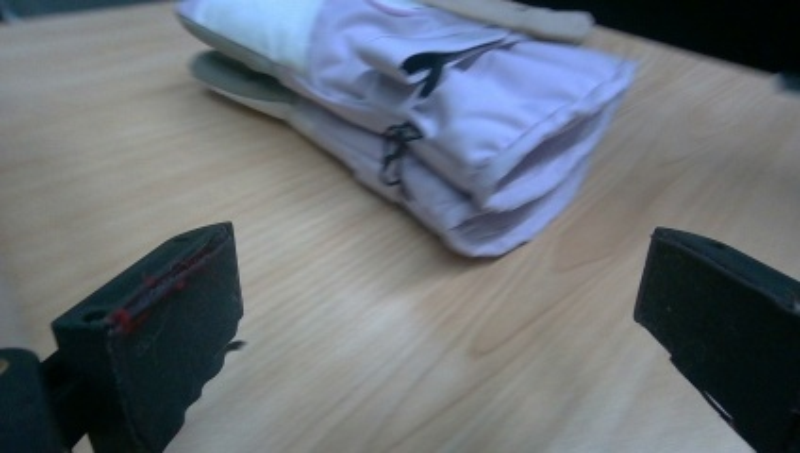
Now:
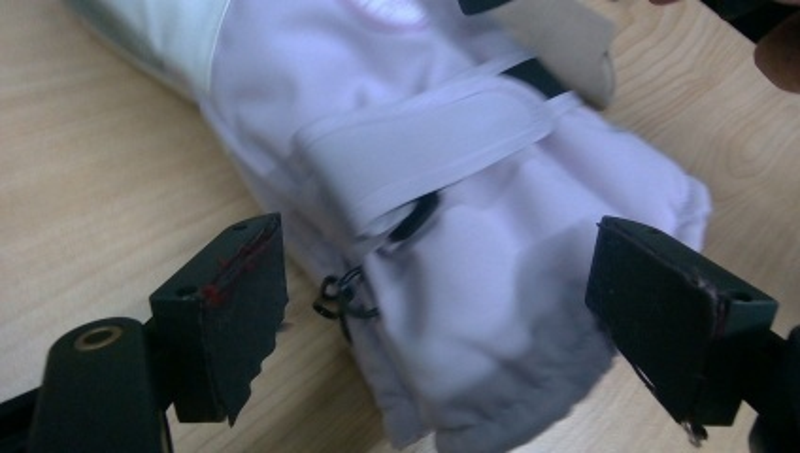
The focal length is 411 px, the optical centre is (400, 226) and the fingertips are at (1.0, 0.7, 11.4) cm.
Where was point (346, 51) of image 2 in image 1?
[380, 26]
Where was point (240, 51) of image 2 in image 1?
[321, 42]
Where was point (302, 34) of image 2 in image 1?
[354, 26]
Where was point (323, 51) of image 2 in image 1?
[367, 26]
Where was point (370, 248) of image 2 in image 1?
[410, 106]
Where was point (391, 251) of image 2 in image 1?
[425, 100]
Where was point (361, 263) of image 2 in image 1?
[408, 117]
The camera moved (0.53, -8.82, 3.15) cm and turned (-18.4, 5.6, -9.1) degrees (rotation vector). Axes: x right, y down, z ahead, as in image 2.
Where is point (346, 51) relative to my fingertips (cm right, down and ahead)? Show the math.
Same point in image 1: (380, 26)
Lens distortion: small
Corrected for the turn = (380, 26) rotated by (18.4, -5.6, 9.1) degrees = (382, -182)
Disparity in y = -182 - 51 = -233 px
Pixels from centre = -182 - 226 = -408 px
Depth = (focal length × move down - pixels from centre × move ahead) / disparity = (411 × (-8.82) - (-408) × 3.15) / (-233) = (-3625.02 - (-1285.2)) / (-233) = -2339.82 / (-233) = 10.0 cm
Right of the camera = (x - centre x) × depth / focal length = (346 - 400) × 10.0 / 411 = -1.3 cm
Down from the camera = (y - centre y) × depth / focal length = (51 - 226) × 10.0 / 411 = -4.3 cm
From the fingertips = (right, down, depth) - fingertips = (-1.3, -4.3, 10.0) - (1.0, 0.7, 11.4) = (-2.3, -5.0, -1.4) cm
Is that point where the fingertips would close? no
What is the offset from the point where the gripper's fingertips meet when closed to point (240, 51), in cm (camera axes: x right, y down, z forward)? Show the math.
Same point in image 1: (321, 42)
Lens distortion: small
Corrected for the turn = (321, 42) rotated by (18.4, -5.6, 9.1) degrees = (304, -176)
Disparity in y = -176 - 51 = -227 px
Pixels from centre = -176 - 226 = -402 px
Depth = (focal length × move down - pixels from centre × move ahead) / disparity = (411 × (-8.82) - (-402) × 3.15) / (-227) = (-3625.02 - (-1266.3)) / (-227) = -2358.72 / (-227) = 10.4 cm
Right of the camera = (x - centre x) × depth / focal length = (240 - 400) × 10.4 / 411 = -4.0 cm
Down from the camera = (y - centre y) × depth / focal length = (51 - 226) × 10.4 / 411 = -4.4 cm
From the fingertips = (right, down, depth) - fingertips = (-4.0, -4.4, 10.4) - (1.0, 0.7, 11.4) = (-5.0, -5.1, -1.0) cm
Is that point where the fingertips would close? no
